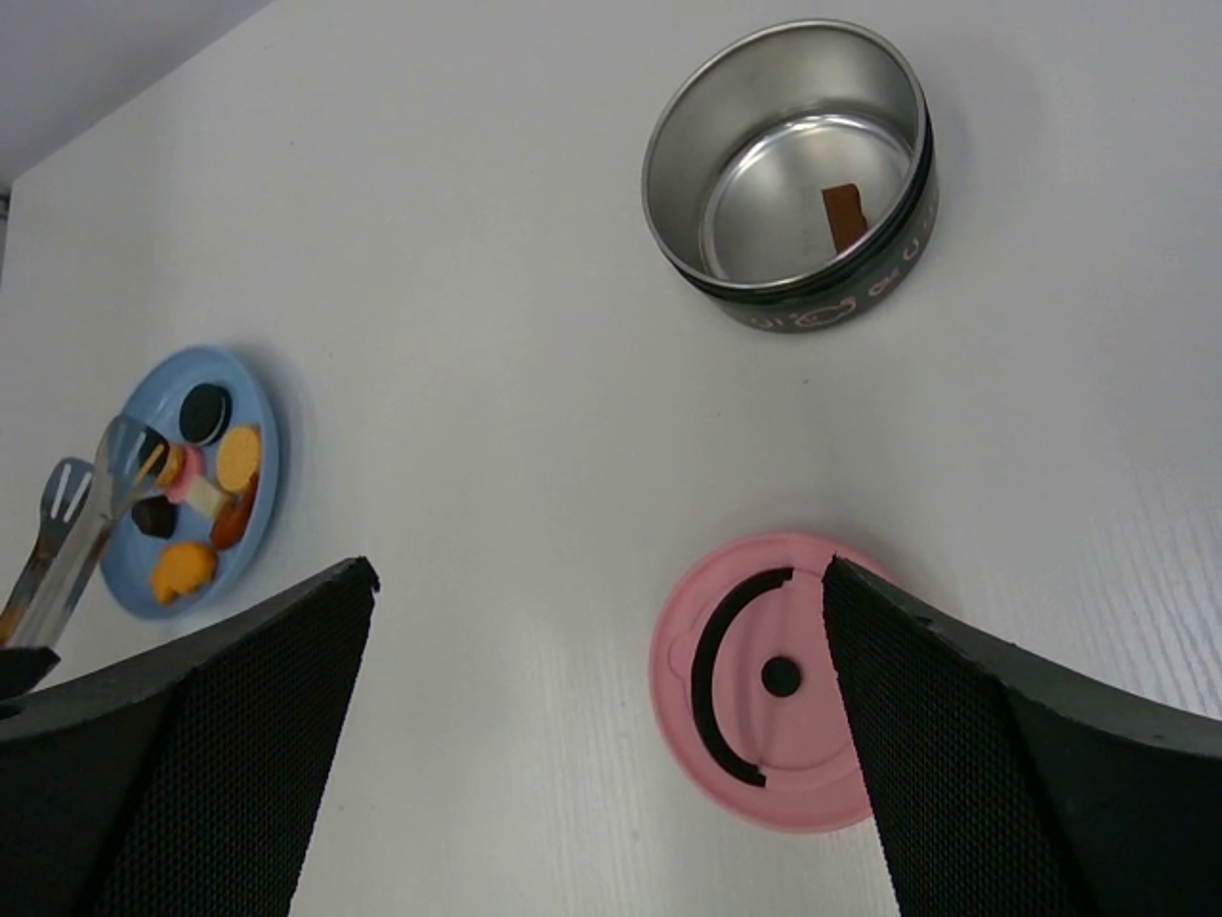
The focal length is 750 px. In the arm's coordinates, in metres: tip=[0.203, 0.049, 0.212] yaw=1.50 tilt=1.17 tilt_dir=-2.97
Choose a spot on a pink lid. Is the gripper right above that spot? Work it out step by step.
Pink lid: at (764, 679)
Going straight down, the gripper lands at: (826, 608)
Error right in the image ≈ -0.024 m
Error up in the image ≈ -0.031 m
Image right, in the arm's axes = (cos(yaw), sin(yaw)) = (cos(1.50), sin(1.50)) = (0.071, 0.997)
Image up, in the arm's axes = (-sin(yaw), cos(yaw)) = (-0.997, 0.071)
Move = error right * image right + error up * image up = -0.024 * (0.071, 0.997) + (-0.031) * (-0.997, 0.071) = (0.029, -0.026) m
New position = tip + move = (0.203, 0.049) + (0.029, -0.026) = (0.232, 0.023) m
Distance to move = sqrt(0.029^2 + (-0.026)^2) = 0.039 m
Lined up (within 0.02 m)? 0.039 >= 0.02, so no
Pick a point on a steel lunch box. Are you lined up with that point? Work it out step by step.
Steel lunch box: at (789, 172)
Going straight down, the gripper lands at: (826, 608)
Error right in the image ≈ -0.002 m
Error up in the image ≈ 0.206 m
Image right, in the arm's axes = (cos(yaw), sin(yaw)) = (cos(1.50), sin(1.50)) = (0.071, 0.997)
Image up, in the arm's axes = (-sin(yaw), cos(yaw)) = (-0.997, 0.071)
Move = error right * image right + error up * image up = -0.002 * (0.071, 0.997) + 0.206 * (-0.997, 0.071) = (-0.206, 0.013) m
New position = tip + move = (0.203, 0.049) + (-0.206, 0.013) = (-0.003, 0.062) m
Distance to move = sqrt((-0.206)^2 + 0.013^2) = 0.206 m
Lined up (within 0.02 m)? 0.206 >= 0.02, so no
